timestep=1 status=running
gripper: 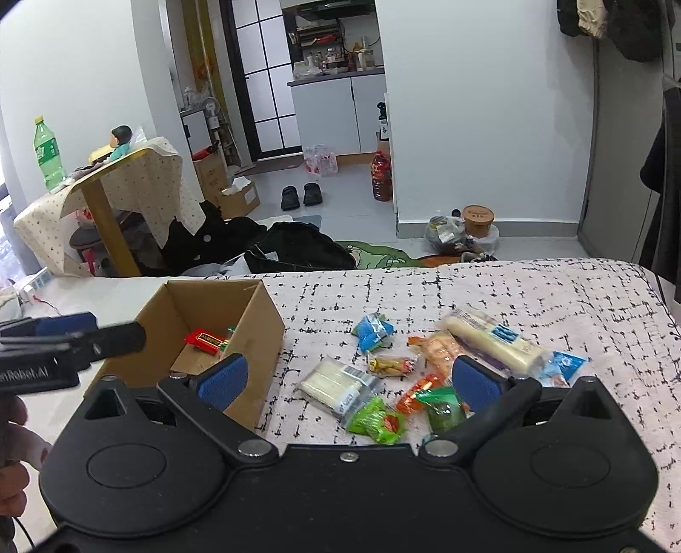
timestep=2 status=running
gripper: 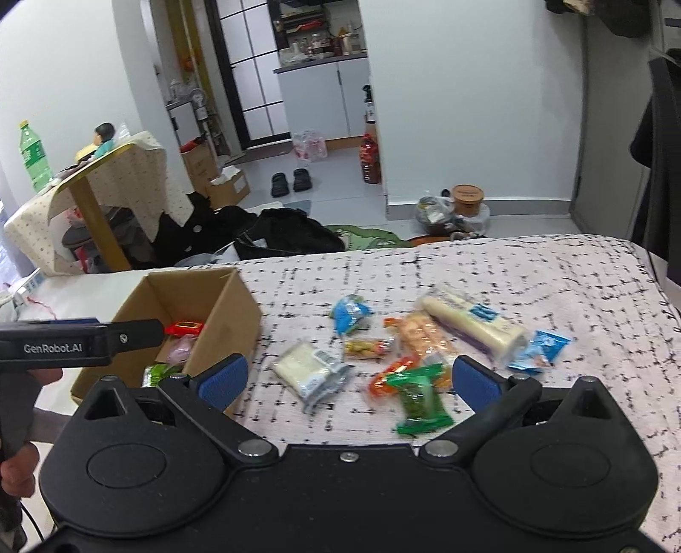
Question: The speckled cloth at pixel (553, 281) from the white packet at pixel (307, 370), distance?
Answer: 30.5 centimeters

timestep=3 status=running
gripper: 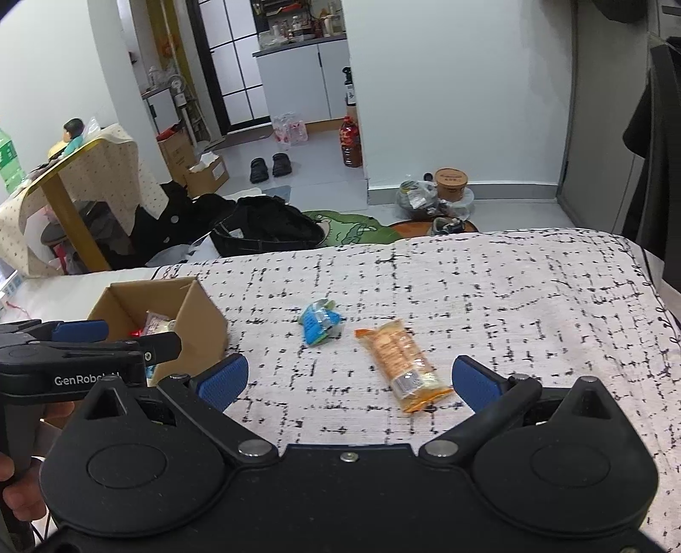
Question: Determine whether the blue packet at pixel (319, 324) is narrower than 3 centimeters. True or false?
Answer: false

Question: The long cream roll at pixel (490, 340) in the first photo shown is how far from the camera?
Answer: 31.0 centimeters

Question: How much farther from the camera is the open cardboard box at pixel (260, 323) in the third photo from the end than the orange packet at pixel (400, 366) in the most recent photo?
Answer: 4.9 centimeters

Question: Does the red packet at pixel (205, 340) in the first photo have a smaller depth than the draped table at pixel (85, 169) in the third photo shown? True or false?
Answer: true

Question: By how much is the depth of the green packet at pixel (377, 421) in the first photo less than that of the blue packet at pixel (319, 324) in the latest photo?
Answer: 6.8 centimeters

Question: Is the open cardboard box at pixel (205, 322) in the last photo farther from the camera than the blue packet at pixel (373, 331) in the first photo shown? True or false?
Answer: false

